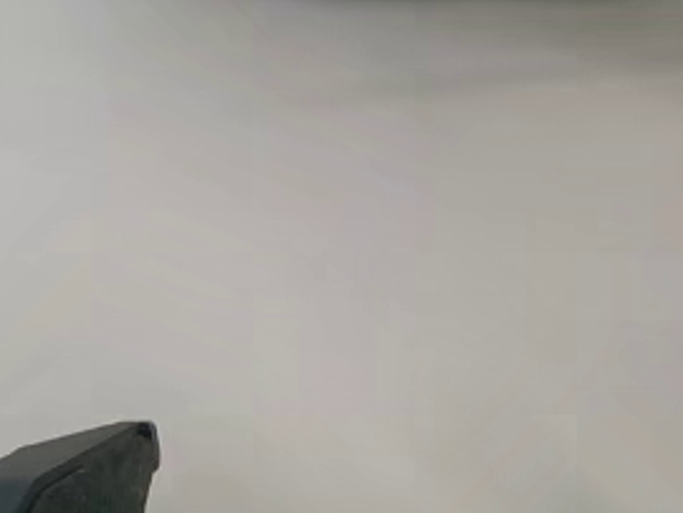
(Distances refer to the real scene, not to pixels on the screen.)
the spot at (x=89, y=468) ↔ the spot at (x=466, y=476) distance = 9.0 cm
the spot at (x=132, y=463) to the spot at (x=433, y=488) straight line = 7.2 cm
farthest of the spot at (x=466, y=476) and the spot at (x=132, y=463) = The spot at (x=466, y=476)
closer to camera (the spot at (x=89, y=468) vs the spot at (x=433, y=488)) = The spot at (x=89, y=468)
